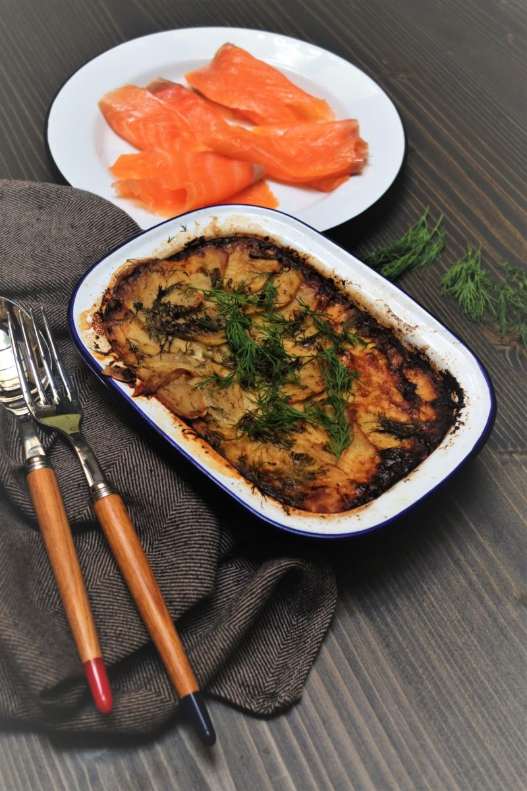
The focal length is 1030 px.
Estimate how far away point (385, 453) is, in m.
0.425
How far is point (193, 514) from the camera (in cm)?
42.1
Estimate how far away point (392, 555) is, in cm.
44.3
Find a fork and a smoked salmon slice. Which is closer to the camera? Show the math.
Fork: at (110, 517), depth ≈ 40.4 cm
Smoked salmon slice: at (272, 141), depth ≈ 56.8 cm
Comparison: 40.4 < 56.8
Closer to the camera: fork
